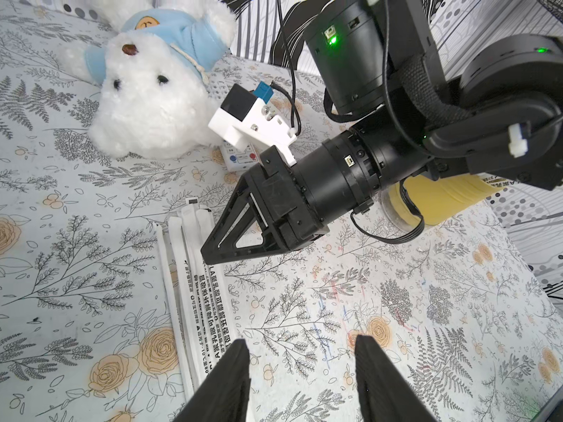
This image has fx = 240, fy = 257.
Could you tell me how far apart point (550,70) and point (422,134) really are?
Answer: 2.6in
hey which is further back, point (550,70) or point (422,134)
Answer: point (422,134)
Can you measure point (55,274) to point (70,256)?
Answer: 0.7in
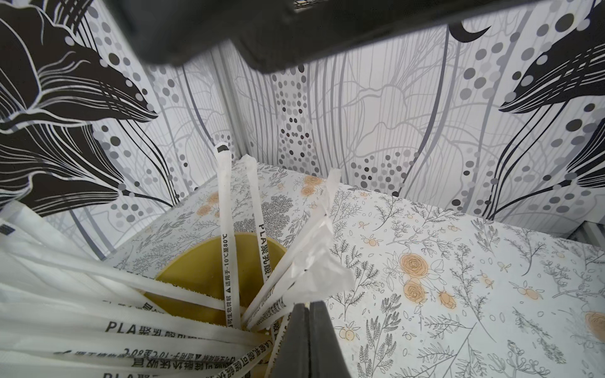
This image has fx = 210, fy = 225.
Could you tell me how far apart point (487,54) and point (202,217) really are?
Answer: 21.0in
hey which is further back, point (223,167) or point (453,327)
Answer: point (453,327)
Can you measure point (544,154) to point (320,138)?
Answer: 15.1in
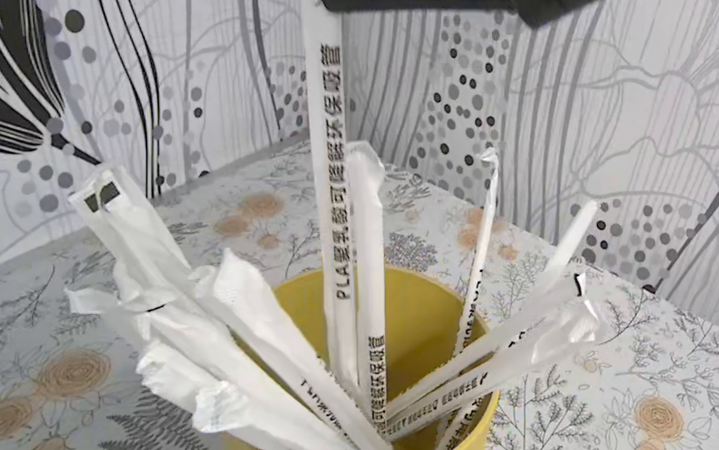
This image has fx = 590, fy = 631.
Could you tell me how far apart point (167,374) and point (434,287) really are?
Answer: 5.6in
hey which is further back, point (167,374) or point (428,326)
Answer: point (428,326)
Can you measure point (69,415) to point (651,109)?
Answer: 19.8in
